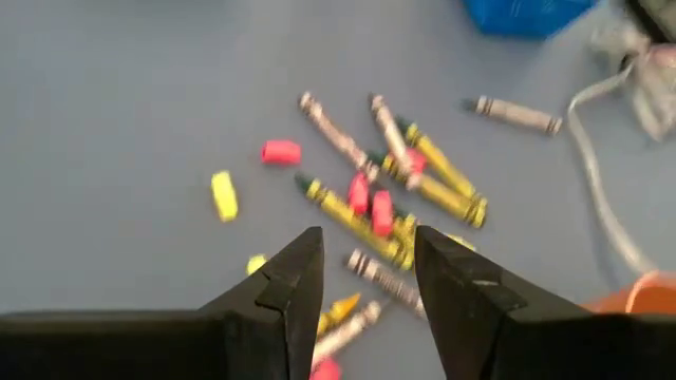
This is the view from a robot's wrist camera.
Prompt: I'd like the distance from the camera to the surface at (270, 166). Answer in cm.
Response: About 22.1 cm

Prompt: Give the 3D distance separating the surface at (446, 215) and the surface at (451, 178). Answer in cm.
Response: About 2.7 cm

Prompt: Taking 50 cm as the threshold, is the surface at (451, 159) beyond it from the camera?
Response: No

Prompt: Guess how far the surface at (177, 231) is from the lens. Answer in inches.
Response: About 7.5 in

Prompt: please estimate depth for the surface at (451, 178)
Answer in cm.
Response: About 24.1 cm

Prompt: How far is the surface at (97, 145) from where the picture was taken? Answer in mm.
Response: About 202 mm

